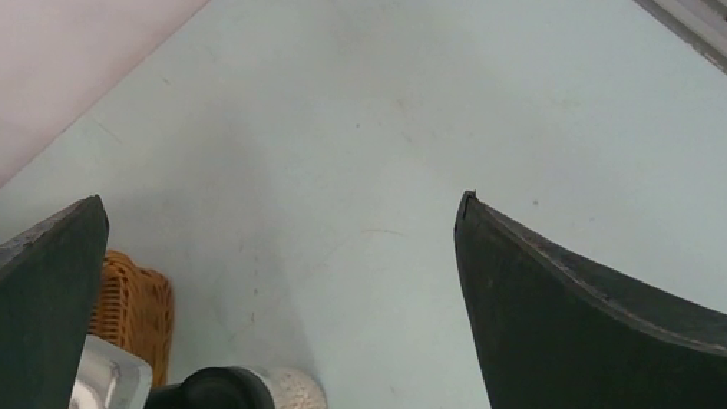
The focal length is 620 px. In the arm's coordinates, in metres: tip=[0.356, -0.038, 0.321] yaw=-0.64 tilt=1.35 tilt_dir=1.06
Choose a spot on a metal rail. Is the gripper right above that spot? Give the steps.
Metal rail: pixel (676, 3)
Going straight down, the gripper lands at: (513, 343)
Offset right in the picture ~ 0.144 m
Offset up in the picture ~ 0.225 m
Picture right, in the arm's axes = (cos(yaw), sin(yaw)) = (cos(-0.64), sin(-0.64)) = (0.802, -0.597)
Picture up, in the arm's axes = (-sin(yaw), cos(yaw)) = (0.597, 0.802)
Move = offset right * picture right + offset up * picture up = 0.144 * (0.802, -0.597) + 0.225 * (0.597, 0.802) = (0.250, 0.094) m
New position = tip + move = (0.356, -0.038) + (0.250, 0.094) = (0.606, 0.056) m
Length of the move = sqrt(0.250**2 + 0.094**2) = 0.267 m
Lined up (within 0.02 m)? 0.267 >= 0.02, so no
